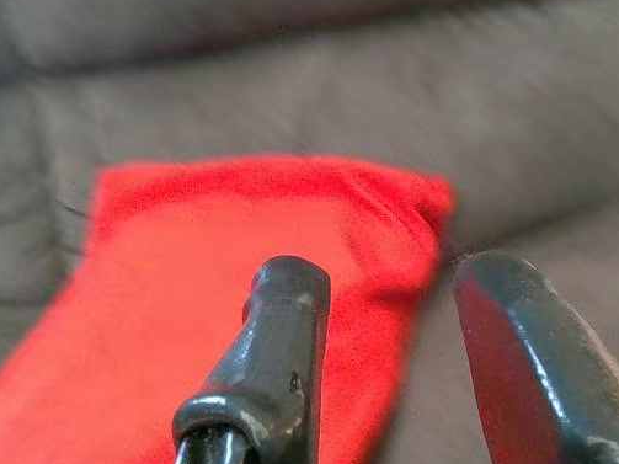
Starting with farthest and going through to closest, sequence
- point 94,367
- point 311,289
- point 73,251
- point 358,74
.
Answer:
point 73,251, point 358,74, point 94,367, point 311,289

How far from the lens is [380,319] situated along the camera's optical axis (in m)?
0.388

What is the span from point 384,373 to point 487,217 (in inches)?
6.52

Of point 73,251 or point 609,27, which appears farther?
point 73,251

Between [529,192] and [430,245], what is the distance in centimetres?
9.3

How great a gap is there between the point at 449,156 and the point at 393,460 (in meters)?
0.239

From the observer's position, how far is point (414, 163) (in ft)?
1.380

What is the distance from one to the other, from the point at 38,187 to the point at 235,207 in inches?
12.20

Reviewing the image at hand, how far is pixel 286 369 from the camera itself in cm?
6.4

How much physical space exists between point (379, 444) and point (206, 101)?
0.345 meters

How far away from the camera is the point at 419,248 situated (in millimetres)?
428

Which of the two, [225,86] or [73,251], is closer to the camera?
[225,86]

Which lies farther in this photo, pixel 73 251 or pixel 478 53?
pixel 73 251

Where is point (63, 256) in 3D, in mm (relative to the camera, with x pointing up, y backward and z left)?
(-32, -646, 322)

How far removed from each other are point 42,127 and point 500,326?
2.112 feet

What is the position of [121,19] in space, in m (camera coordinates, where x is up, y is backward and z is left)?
(0.210, -0.490, 0.186)

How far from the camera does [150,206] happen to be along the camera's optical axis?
53.1 centimetres

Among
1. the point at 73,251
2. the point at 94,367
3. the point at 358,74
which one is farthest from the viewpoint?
the point at 73,251

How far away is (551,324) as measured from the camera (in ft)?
0.226

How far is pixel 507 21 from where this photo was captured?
1.283 ft

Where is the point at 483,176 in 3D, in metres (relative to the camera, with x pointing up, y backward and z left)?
(0.046, -0.412, -0.144)

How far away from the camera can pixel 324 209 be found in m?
0.455

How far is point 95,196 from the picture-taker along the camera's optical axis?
0.574 m
